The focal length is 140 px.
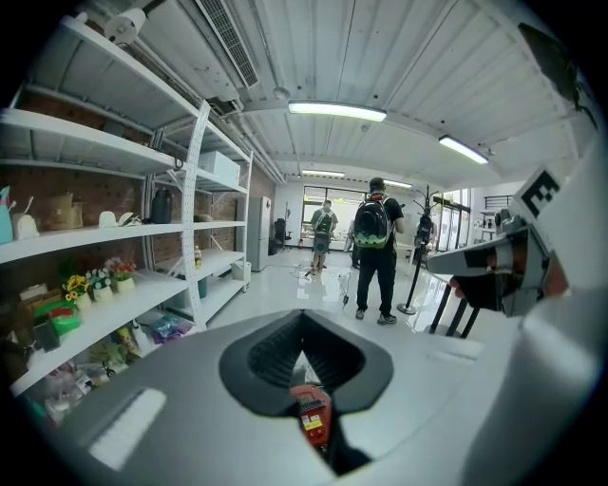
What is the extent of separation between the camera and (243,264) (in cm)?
176.7

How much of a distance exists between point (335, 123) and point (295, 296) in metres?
2.81

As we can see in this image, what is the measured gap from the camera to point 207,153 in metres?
1.01

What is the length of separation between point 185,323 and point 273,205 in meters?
4.67

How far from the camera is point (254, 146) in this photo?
2337 millimetres

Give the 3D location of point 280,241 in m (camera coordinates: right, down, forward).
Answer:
(-0.866, -0.121, 5.074)

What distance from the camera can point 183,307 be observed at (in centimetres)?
102.8

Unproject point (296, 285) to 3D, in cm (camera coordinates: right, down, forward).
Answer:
(-13.1, 64.9, 225.8)

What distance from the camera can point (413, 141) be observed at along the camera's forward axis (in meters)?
1.93

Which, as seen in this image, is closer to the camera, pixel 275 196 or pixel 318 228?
pixel 318 228

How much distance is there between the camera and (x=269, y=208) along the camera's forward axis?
9.159 feet

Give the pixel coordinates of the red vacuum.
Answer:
(311, 419)

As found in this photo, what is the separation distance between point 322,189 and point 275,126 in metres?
2.92

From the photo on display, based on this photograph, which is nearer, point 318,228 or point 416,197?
point 318,228

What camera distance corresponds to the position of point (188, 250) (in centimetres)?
81.7

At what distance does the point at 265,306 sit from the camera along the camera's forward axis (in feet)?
5.26

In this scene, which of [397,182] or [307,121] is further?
[397,182]

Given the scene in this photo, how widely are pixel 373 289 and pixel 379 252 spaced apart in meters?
1.28
